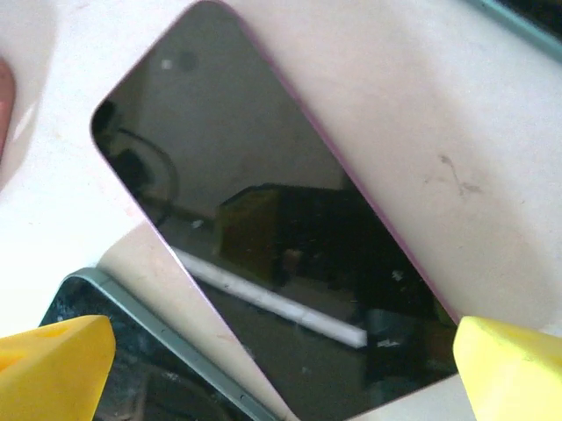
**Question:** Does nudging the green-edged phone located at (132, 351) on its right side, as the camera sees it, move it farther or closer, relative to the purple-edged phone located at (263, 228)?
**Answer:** farther

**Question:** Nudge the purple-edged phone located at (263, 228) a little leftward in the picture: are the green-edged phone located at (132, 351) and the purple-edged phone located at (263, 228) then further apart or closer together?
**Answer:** closer together

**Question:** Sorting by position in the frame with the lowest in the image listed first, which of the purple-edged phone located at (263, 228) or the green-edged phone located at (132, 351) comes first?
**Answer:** the green-edged phone

